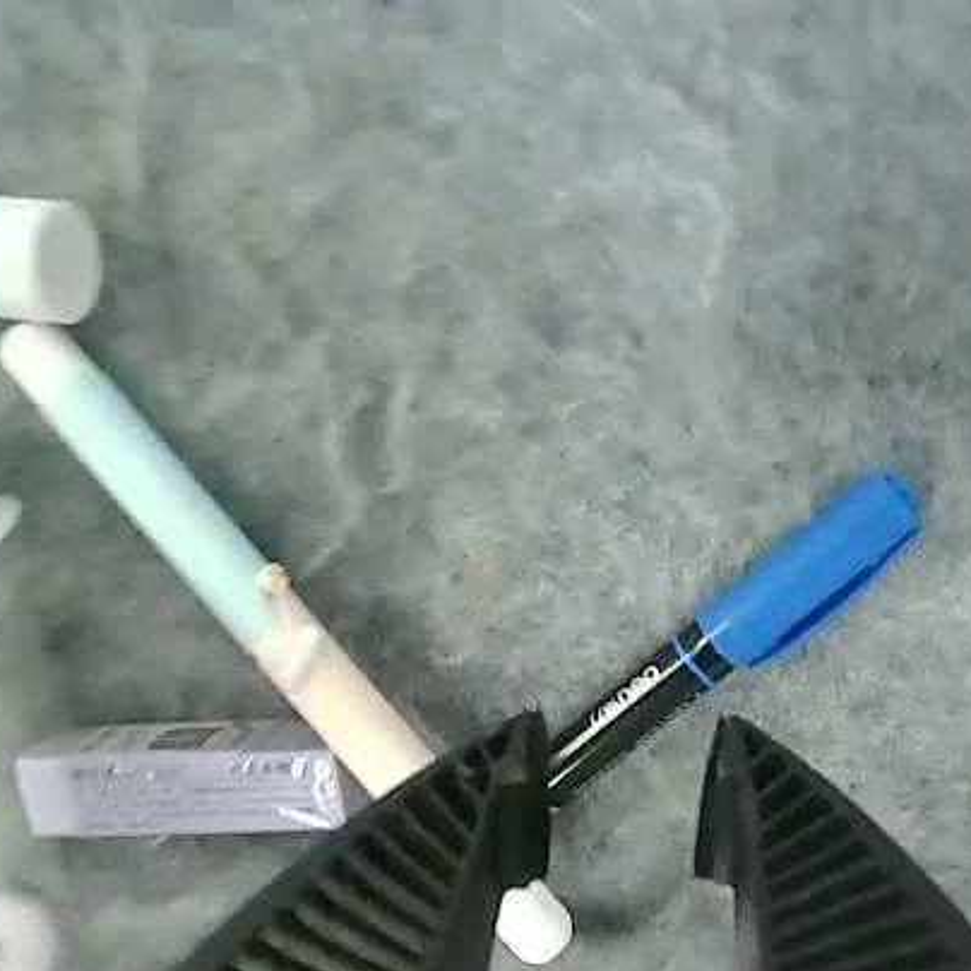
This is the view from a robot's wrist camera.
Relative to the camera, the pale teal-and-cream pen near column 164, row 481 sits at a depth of 19 cm.
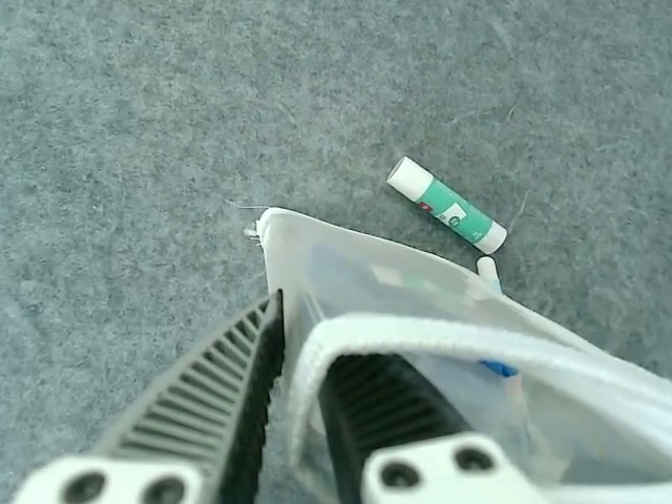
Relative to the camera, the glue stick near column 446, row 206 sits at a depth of 27 cm.
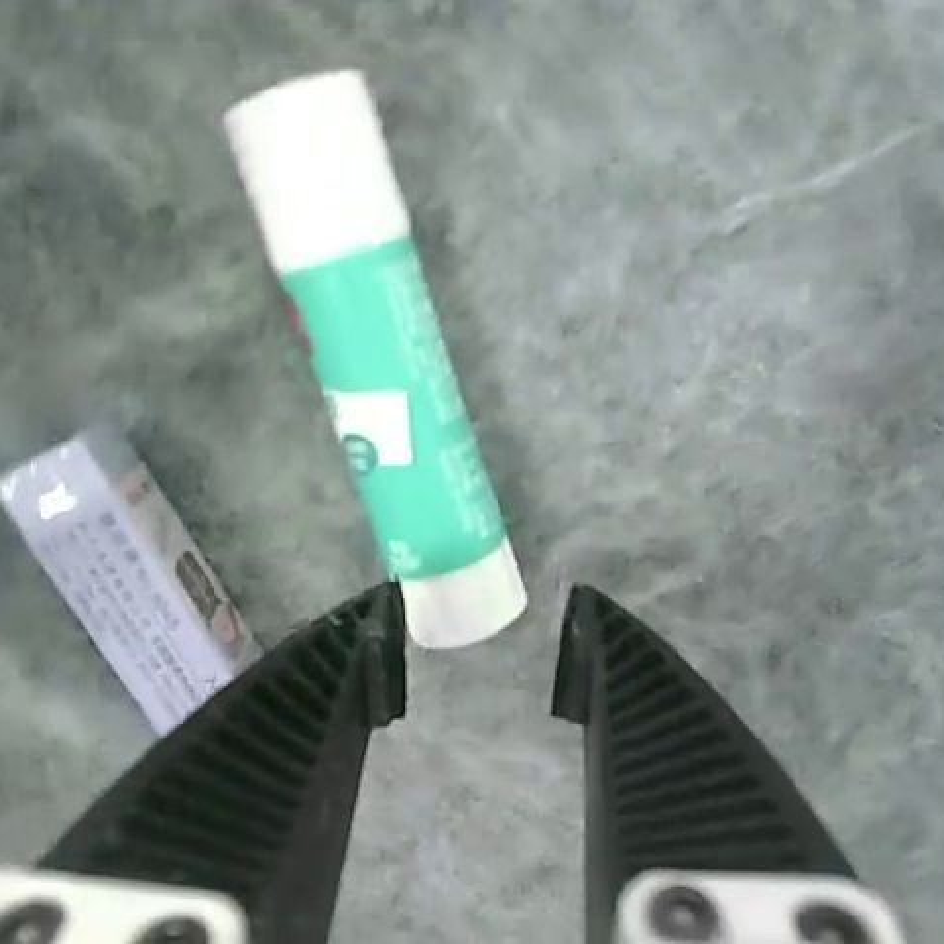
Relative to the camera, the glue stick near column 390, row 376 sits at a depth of 13 cm.
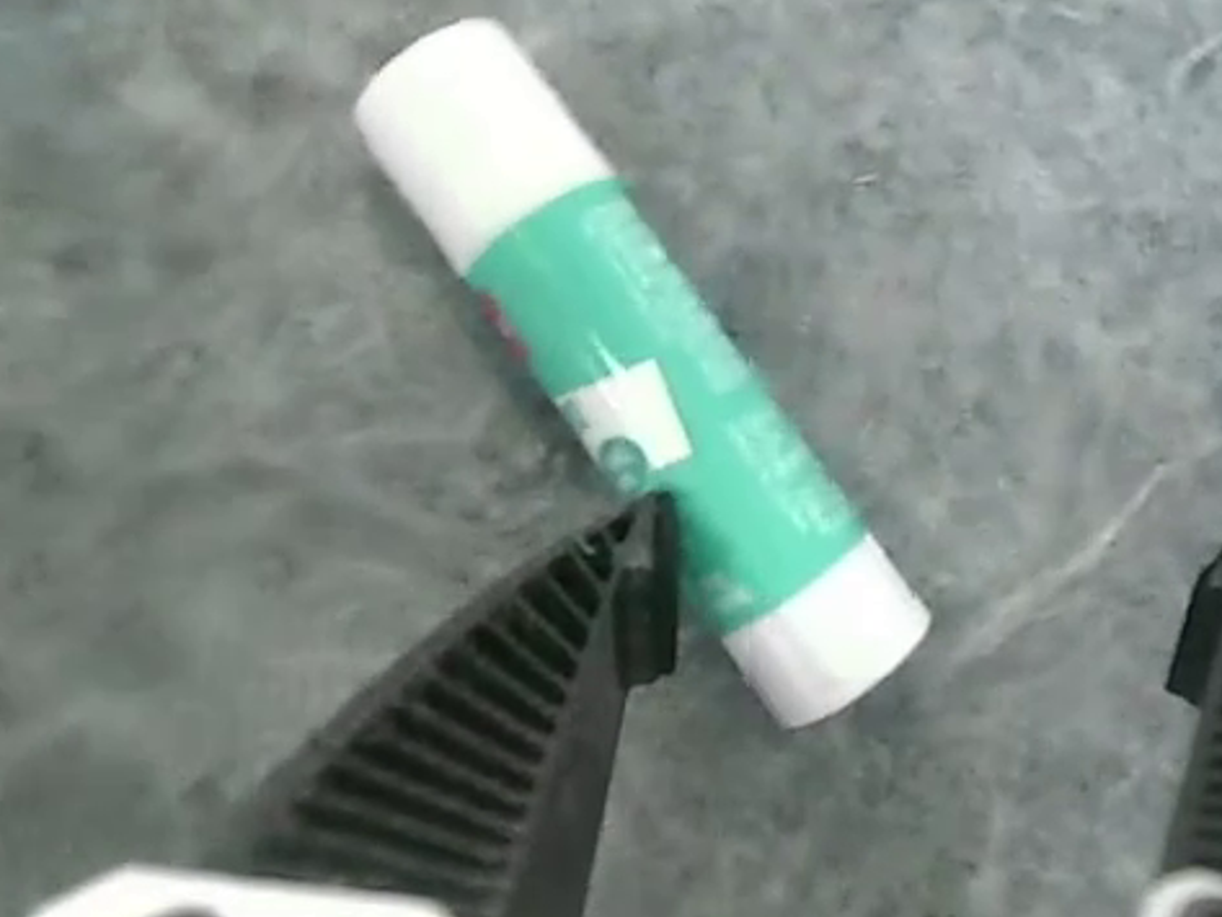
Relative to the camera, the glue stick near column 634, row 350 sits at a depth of 12 cm.
